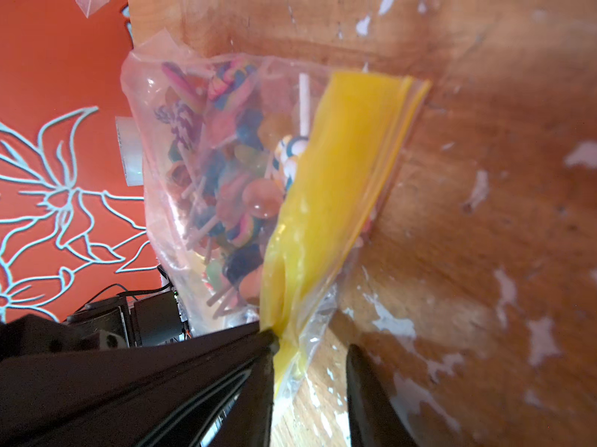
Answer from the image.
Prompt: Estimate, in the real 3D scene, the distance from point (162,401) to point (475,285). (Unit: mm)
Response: 93 mm

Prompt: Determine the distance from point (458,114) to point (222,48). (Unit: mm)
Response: 141 mm

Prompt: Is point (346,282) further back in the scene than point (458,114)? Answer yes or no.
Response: yes

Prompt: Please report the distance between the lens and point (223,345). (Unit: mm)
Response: 94 mm

